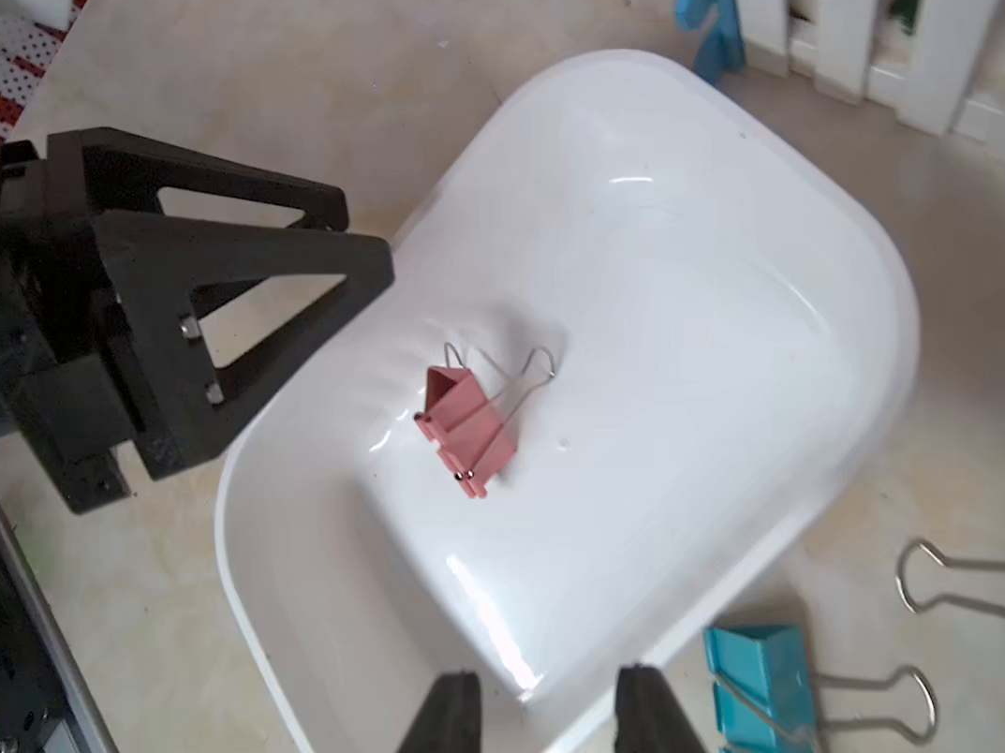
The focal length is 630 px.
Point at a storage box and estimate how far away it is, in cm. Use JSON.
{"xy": [687, 217], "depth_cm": 25.9}
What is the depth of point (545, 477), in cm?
26.7
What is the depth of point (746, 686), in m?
0.209
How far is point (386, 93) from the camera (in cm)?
34.4
